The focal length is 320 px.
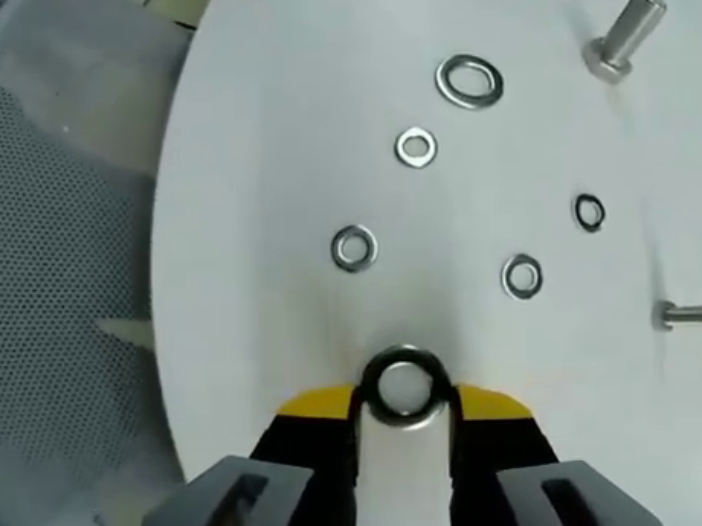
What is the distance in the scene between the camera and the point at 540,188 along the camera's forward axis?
122 mm

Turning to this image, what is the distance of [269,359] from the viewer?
0.433 ft

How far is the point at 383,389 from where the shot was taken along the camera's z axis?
123 mm

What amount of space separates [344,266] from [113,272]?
13.5cm

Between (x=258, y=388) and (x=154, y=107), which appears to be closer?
(x=258, y=388)

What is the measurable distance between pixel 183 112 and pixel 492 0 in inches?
7.93

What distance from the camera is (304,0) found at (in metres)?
0.158

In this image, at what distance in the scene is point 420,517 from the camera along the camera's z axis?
0.368ft

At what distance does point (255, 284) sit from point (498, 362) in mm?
107

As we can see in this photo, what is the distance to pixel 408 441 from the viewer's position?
0.389ft

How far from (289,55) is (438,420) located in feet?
0.641

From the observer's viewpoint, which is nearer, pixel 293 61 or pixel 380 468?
pixel 380 468

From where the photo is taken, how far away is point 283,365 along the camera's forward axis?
0.429ft

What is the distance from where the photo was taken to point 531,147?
12.5 cm

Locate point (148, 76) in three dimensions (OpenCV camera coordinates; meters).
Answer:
(-0.148, -0.126, 0.167)

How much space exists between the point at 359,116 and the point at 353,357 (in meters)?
0.106

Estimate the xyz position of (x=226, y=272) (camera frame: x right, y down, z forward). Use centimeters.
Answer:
(-5.7, 0.5, 14.0)

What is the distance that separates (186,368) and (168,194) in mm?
89

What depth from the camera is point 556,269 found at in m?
0.117

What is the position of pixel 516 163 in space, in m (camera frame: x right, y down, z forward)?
(0.072, -0.044, 0.125)
